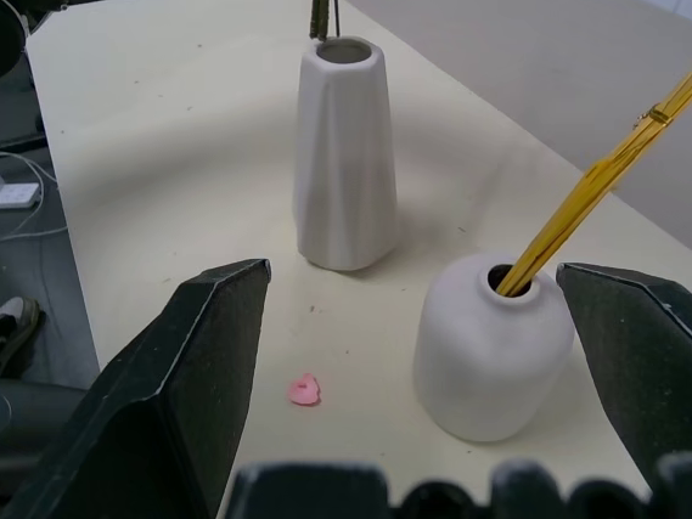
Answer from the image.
### Measure the tall vase located at 344,175 for me, longest side. [cm] Just the number.
14.3

### From this photo, how wide is the tall vase located at 344,175 in cm? Just the number.
5.6

### Give the depth of the tall vase located at 344,175 relative to the camera. [cm] Just the number.
27.5

